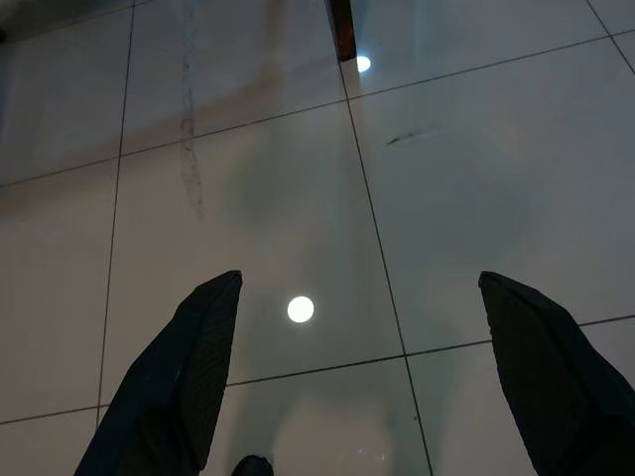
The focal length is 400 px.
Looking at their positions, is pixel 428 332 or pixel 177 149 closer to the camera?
pixel 428 332

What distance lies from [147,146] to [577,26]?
989 millimetres

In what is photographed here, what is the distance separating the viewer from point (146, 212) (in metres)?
0.895

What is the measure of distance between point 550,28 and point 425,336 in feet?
2.357

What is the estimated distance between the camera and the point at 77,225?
92.0 cm

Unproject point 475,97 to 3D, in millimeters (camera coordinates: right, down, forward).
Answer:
(330, -293, 834)

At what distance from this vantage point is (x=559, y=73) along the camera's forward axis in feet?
2.685

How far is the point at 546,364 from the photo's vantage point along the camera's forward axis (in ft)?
0.263

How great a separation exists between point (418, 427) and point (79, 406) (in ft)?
2.028

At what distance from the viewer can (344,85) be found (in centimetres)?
91.1

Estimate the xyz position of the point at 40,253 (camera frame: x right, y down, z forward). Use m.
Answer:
(-0.622, 0.032, 0.912)

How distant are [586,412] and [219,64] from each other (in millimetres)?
1096

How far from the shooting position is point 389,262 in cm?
73.9

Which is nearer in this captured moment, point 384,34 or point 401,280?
point 401,280

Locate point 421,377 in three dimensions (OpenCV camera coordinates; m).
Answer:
(0.168, 0.223, 0.653)

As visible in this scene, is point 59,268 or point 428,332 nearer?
point 428,332

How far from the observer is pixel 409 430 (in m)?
0.631

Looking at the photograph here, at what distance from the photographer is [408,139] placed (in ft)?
2.710

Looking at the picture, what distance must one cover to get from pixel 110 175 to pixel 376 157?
622mm

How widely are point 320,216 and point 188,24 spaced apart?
0.717 metres

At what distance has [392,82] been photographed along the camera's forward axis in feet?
2.908
